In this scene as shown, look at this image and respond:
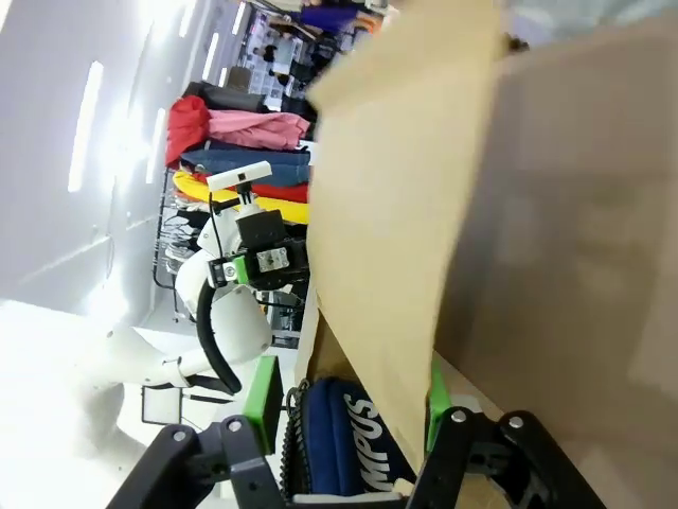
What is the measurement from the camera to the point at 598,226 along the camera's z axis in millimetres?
161

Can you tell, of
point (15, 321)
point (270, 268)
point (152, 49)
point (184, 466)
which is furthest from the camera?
point (152, 49)

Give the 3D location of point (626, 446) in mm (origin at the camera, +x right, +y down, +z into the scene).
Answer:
(127, 81, 121)

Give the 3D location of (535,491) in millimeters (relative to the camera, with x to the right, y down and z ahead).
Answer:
(50, 59, 77)

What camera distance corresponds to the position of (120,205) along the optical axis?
12.786 feet

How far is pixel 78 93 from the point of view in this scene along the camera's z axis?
2337 millimetres

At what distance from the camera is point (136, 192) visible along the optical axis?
4366 millimetres

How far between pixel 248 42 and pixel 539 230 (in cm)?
762.2

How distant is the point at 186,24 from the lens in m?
4.44

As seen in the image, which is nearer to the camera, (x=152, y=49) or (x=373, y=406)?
(x=373, y=406)

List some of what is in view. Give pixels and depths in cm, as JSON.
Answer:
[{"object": "pouch", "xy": [337, 437], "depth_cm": 25.5}]

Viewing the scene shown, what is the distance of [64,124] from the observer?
225.2cm

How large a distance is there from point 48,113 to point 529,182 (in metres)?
2.96

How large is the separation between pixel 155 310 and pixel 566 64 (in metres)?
6.05

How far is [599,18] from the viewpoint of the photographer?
0.18m

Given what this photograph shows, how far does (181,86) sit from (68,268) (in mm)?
3649

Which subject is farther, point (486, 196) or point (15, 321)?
point (15, 321)

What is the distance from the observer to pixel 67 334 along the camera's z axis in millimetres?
1560
